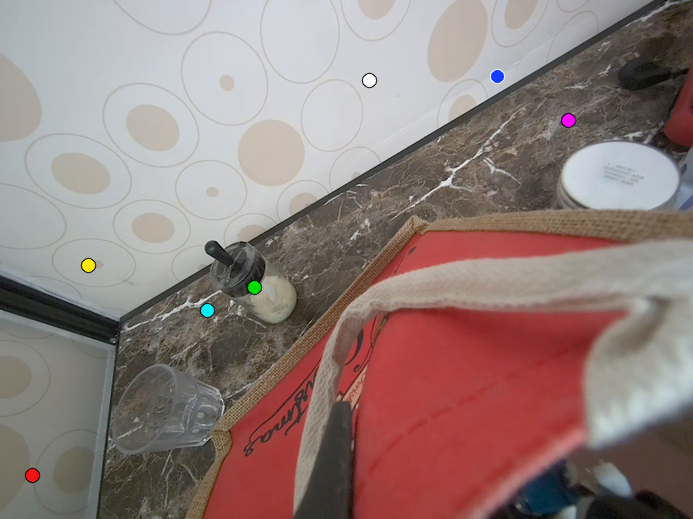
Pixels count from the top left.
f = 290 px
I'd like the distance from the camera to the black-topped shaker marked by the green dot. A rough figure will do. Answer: Around 356 mm
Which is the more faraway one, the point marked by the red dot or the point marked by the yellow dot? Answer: The point marked by the yellow dot
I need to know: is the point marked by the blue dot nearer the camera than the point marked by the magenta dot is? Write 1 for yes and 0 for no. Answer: 0
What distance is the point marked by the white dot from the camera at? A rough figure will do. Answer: Around 443 mm
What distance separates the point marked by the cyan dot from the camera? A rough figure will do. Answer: Around 482 mm
